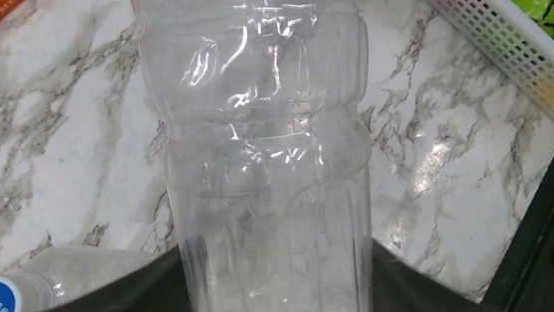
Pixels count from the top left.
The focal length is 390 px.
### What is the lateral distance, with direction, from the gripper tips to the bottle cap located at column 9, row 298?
Approximately 12.8 cm to the left.

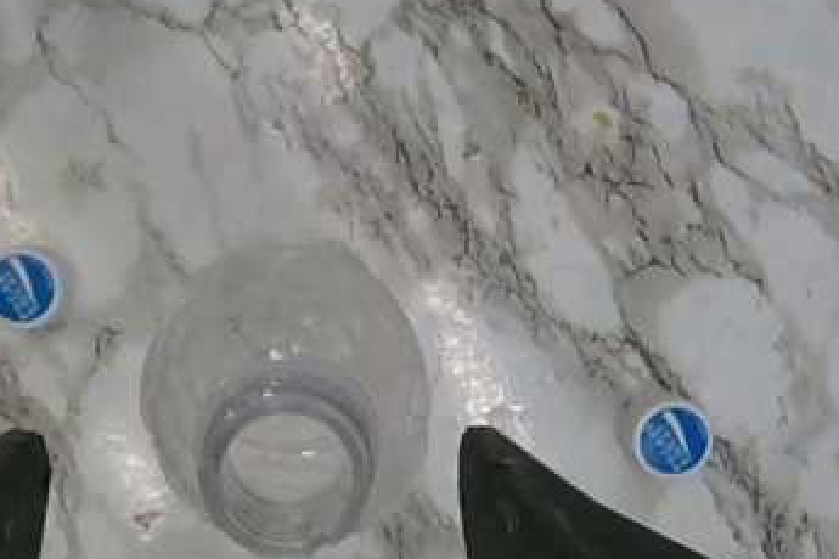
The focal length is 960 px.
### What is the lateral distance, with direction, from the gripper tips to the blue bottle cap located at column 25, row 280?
Approximately 8.9 cm to the left.

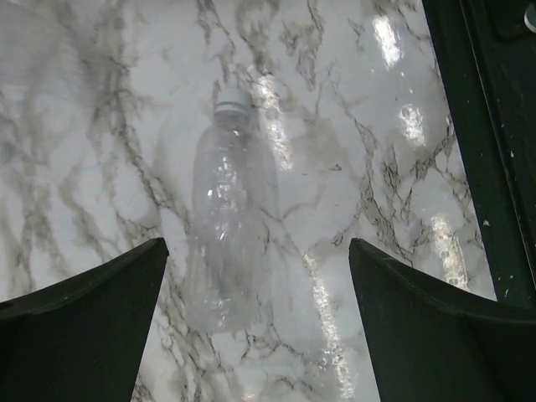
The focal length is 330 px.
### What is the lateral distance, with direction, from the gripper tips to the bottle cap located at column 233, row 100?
Approximately 3.1 cm to the left.

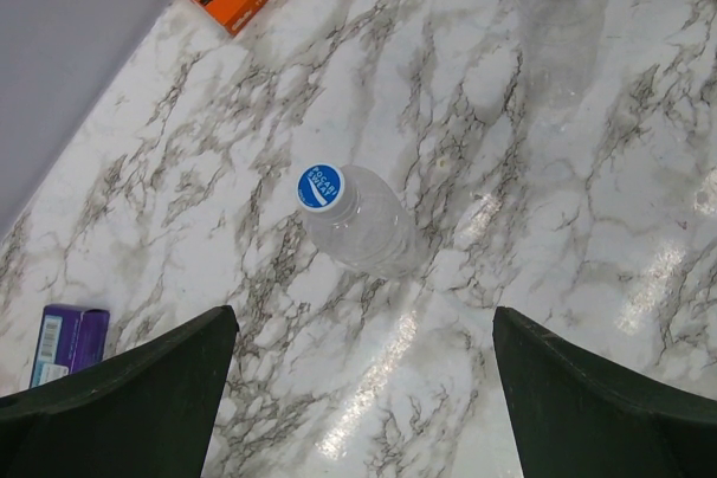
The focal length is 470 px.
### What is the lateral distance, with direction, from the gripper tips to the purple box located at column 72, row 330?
Approximately 30.7 cm to the left.

